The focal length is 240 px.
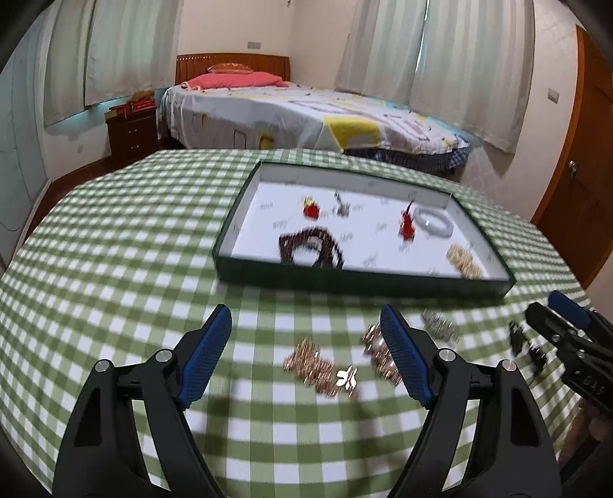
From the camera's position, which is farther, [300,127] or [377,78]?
[377,78]

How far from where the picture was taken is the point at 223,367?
141 mm

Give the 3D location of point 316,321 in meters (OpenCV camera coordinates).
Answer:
(0.008, 0.059, 0.182)

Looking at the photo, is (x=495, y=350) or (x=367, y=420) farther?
(x=495, y=350)

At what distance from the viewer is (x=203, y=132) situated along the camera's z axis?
1036mm

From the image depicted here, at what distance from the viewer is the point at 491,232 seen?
347 millimetres

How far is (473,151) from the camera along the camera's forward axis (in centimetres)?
130.6

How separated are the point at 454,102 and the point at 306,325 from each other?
181.1 centimetres

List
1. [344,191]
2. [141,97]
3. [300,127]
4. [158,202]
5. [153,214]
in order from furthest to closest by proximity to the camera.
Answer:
[141,97]
[300,127]
[344,191]
[158,202]
[153,214]

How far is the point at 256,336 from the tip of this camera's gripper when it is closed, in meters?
0.059

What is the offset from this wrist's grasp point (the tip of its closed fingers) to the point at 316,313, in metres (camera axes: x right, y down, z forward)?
(0.008, 0.019, 0.057)

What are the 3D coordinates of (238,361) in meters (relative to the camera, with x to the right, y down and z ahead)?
(-0.048, 0.080, 0.147)

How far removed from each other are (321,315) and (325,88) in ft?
8.356

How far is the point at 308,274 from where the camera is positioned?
18.5 cm

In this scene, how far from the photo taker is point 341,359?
158 mm

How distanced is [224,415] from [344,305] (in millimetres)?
130

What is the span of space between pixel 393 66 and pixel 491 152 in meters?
1.004

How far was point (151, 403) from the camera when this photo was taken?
0.047 meters

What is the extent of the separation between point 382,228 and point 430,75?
5.797ft

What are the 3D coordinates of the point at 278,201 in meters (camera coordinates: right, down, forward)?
(-0.037, -0.061, 0.309)

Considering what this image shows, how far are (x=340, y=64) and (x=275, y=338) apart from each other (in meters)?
2.413

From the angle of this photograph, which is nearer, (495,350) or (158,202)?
(495,350)

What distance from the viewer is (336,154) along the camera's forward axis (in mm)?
518

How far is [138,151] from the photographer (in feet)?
4.935

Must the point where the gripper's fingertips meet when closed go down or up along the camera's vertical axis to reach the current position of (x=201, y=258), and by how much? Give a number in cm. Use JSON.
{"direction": "up", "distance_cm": 2.4}

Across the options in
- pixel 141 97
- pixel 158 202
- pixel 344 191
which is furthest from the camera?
pixel 141 97

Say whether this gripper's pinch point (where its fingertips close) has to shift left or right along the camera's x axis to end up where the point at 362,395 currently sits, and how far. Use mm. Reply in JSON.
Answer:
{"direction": "right", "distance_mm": 39}
